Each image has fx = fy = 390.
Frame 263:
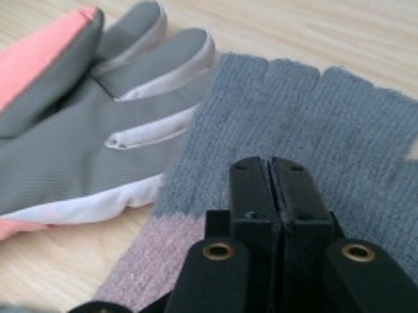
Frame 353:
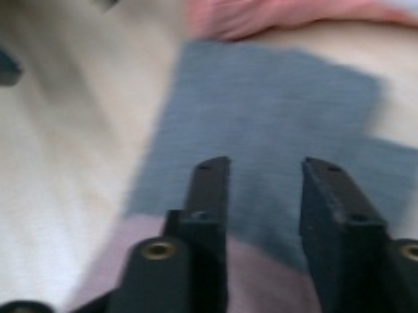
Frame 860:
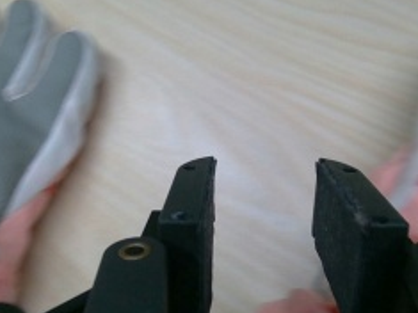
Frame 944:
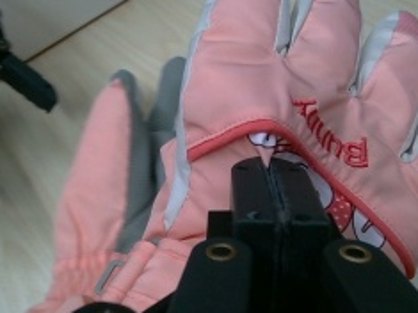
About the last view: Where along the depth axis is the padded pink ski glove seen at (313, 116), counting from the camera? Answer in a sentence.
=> The padded pink ski glove seen at (313, 116) sits about 10.9 cm away.
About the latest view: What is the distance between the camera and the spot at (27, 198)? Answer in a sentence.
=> The depth is 26.6 cm.
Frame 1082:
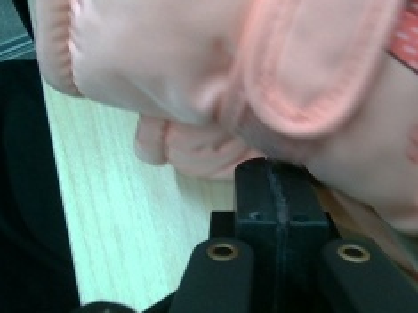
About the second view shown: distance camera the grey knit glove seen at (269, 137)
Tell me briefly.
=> About 16.5 cm from the camera.
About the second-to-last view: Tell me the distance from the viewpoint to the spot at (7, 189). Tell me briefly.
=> About 27.3 cm.
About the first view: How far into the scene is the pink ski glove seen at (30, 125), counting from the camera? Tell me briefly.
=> Roughly 19.2 cm from the viewpoint.
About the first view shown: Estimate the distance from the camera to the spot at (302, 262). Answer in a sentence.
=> It's roughly 7.4 cm from the lens.
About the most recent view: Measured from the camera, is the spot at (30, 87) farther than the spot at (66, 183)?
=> yes
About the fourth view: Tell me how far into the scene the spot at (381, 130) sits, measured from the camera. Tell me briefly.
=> Somewhere near 11.8 cm.
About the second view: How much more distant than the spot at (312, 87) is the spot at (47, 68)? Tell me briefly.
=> Just about 4.0 cm.
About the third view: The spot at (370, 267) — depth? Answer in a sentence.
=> I'd estimate 7.0 cm.
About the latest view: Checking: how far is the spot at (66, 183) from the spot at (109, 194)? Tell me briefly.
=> Roughly 2.0 cm.
